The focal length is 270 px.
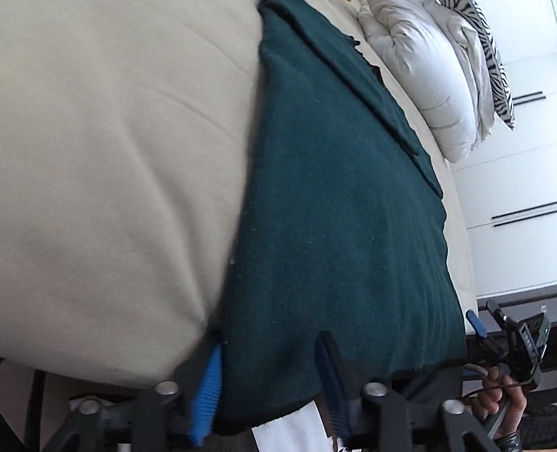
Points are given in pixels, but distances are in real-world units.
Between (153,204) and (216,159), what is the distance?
0.114ft

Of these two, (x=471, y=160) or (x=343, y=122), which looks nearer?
(x=343, y=122)

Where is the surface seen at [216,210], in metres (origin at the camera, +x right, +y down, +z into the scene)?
(-0.023, -0.006, 0.099)

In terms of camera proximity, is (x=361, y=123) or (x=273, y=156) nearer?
(x=273, y=156)

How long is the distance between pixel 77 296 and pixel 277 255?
82 mm

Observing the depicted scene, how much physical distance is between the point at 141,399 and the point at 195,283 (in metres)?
0.042

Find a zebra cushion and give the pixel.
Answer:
[483,33]

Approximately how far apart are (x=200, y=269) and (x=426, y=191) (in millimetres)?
398

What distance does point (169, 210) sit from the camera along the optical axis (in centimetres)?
8.5

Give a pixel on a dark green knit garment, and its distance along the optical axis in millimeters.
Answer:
(328, 190), 165 millimeters

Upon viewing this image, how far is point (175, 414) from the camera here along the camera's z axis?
59 millimetres

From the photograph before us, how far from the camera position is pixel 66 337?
0.053 metres

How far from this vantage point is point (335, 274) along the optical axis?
0.482ft

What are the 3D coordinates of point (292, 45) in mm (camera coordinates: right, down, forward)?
(13, -155, 193)

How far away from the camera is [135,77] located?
3.37 inches

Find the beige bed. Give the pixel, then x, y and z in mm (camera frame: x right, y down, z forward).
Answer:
(70,137), at (-64, -31, 64)

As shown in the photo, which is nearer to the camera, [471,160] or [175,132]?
[175,132]

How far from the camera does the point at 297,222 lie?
0.135 metres

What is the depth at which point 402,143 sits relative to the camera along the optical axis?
13.72 inches

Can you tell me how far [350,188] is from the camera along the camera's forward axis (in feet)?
0.614
